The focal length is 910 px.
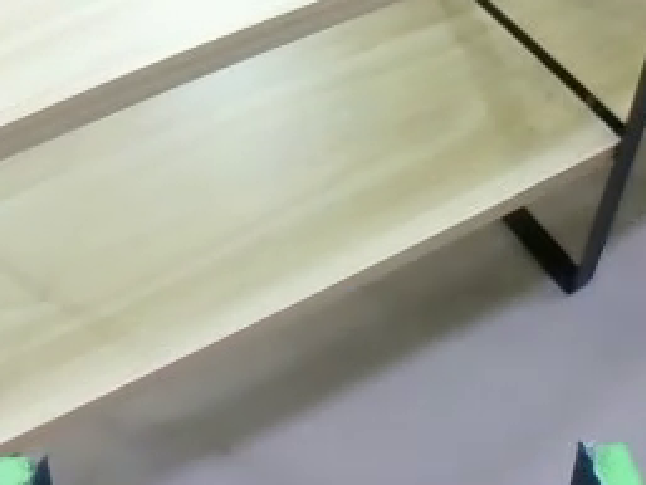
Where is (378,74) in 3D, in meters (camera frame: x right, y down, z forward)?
(0.034, -0.103, 0.551)

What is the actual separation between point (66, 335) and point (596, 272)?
0.389 metres

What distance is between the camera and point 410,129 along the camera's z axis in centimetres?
52.3

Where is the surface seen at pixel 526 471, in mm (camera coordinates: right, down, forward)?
(131, 147, 564)

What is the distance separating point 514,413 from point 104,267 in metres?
0.287

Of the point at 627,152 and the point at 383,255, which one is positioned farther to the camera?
the point at 627,152

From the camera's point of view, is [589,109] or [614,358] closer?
[589,109]

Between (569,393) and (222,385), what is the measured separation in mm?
234

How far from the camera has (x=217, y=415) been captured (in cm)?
59.1

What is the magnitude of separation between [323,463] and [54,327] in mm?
207

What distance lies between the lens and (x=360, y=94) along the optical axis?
1.775ft

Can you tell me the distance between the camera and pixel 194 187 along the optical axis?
501 millimetres

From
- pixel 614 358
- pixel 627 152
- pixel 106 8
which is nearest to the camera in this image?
pixel 106 8

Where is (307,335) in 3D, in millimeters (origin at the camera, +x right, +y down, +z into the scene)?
(-10, 64, 625)

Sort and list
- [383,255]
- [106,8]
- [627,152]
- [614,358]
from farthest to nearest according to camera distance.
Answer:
[614,358], [627,152], [383,255], [106,8]

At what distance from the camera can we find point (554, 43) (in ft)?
1.846

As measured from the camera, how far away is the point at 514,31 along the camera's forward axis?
0.573 meters

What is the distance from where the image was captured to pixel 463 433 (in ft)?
1.906

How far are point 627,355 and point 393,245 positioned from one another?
0.236 m

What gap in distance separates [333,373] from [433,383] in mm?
68

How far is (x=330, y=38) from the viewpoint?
57.4 cm

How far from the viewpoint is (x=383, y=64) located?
557 millimetres
